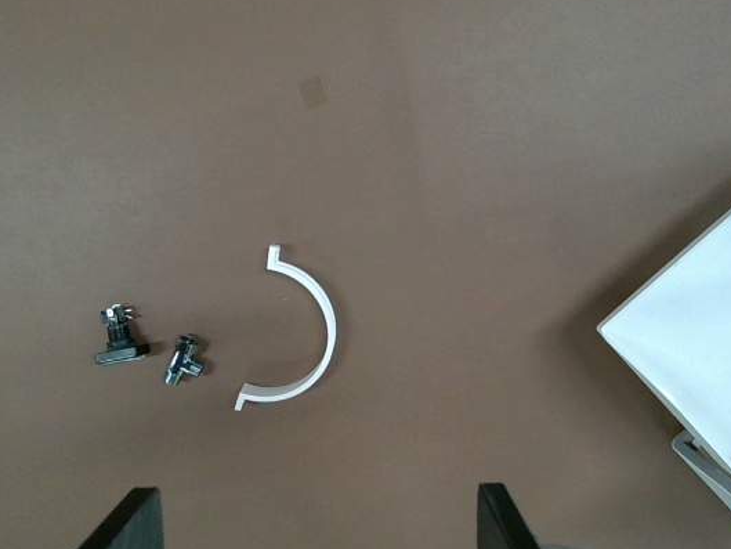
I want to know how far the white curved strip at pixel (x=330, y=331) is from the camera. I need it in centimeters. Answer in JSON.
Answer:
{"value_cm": 59.5}
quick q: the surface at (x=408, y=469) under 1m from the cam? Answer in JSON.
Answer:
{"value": true}
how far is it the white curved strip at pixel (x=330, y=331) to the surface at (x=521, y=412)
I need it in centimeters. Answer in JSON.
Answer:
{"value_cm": 24.1}
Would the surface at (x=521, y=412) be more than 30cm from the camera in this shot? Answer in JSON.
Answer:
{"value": true}
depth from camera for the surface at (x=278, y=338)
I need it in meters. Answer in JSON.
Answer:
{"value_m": 0.607}
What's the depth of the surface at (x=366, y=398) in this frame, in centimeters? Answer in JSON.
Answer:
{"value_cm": 61.7}
